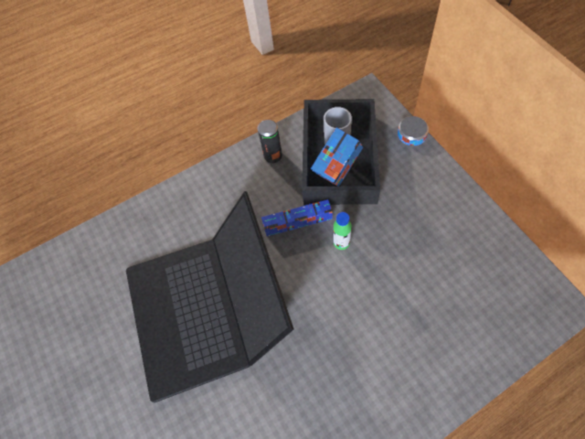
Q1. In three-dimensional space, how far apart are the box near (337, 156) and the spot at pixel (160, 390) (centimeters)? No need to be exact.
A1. 68 cm

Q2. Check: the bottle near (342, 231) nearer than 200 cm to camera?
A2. Yes

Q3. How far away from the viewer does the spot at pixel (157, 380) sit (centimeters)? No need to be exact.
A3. 107 cm

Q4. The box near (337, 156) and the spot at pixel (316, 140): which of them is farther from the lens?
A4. The spot at pixel (316, 140)

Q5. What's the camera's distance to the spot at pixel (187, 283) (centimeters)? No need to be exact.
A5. 117 cm

